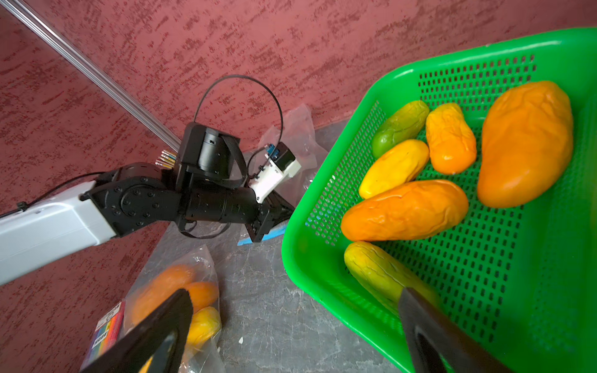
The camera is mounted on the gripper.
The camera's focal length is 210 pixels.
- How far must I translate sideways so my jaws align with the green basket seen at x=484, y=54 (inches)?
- 10.0 in to the right
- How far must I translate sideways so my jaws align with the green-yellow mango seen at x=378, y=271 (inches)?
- 3.7 in to the right
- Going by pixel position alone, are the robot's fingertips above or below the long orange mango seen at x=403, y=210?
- below
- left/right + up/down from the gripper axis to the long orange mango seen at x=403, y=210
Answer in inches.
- 4.9 in to the right and 1.9 in down
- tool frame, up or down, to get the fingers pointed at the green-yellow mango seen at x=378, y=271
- down
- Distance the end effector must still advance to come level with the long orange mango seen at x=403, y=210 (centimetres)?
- 14.4 cm
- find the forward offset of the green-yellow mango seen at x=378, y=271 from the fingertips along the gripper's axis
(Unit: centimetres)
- 10.8 cm
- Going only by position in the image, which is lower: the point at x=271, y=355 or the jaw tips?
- the point at x=271, y=355
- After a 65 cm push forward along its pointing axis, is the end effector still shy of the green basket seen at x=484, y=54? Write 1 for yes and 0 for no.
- 0
